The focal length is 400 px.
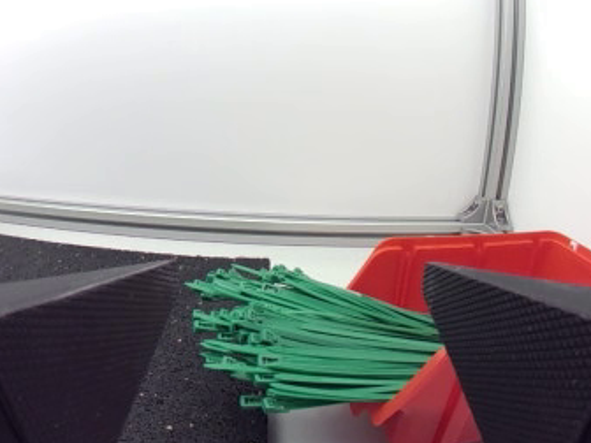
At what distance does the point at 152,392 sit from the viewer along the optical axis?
0.28 metres

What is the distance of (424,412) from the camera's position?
0.22 meters

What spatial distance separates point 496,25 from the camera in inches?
21.17

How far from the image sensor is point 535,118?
52.0 centimetres

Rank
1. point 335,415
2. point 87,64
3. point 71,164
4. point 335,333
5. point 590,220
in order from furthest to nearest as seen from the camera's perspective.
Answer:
point 71,164 > point 87,64 > point 590,220 > point 335,415 > point 335,333

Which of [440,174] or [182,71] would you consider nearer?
[182,71]

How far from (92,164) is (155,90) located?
17.1cm

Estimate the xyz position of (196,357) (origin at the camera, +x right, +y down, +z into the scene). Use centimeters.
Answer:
(-8.7, 12.2, 33.3)

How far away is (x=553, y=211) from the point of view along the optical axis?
49.0 centimetres

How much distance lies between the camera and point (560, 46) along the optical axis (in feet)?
1.43

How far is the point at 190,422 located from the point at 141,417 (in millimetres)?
37

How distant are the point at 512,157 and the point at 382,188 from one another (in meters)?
0.23

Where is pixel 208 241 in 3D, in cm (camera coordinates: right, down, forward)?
(-13.4, 3.3, 60.8)

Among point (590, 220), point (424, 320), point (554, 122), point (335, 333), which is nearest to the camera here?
point (335, 333)

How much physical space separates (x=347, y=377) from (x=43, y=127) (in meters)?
0.64

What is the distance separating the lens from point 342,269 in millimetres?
542

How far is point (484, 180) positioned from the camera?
623 mm

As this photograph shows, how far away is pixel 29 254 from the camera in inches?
18.37

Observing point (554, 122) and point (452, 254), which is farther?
point (554, 122)

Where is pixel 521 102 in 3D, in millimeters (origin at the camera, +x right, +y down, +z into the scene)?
(367, -183, 553)

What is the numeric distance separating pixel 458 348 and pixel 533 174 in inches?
22.16

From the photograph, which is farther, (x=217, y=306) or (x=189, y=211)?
(x=189, y=211)

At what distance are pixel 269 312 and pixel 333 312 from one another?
5.8 cm
